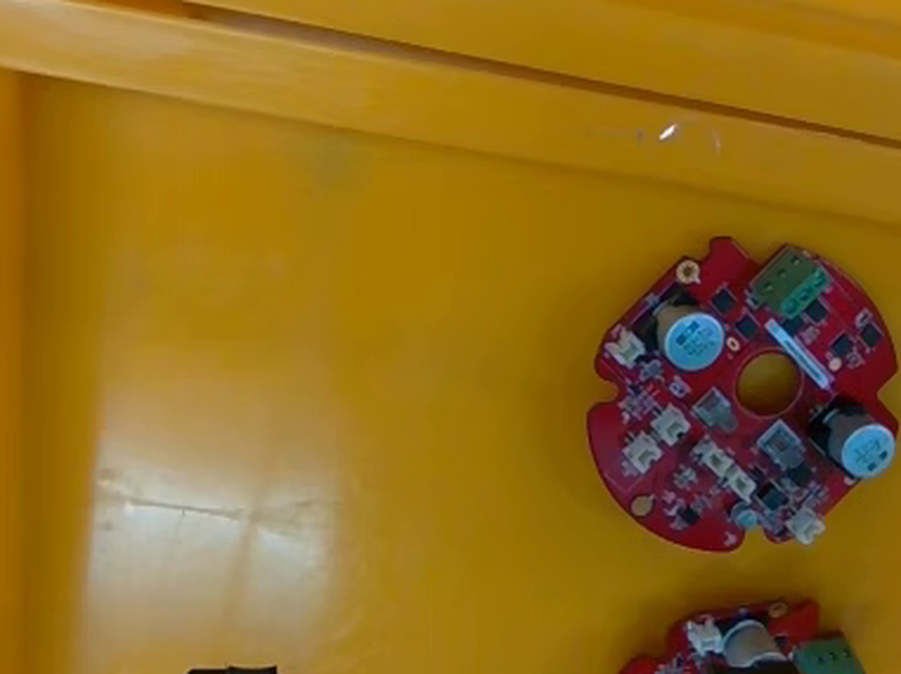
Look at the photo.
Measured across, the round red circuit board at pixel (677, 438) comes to 9 cm.
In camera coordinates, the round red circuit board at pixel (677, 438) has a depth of 26 cm.
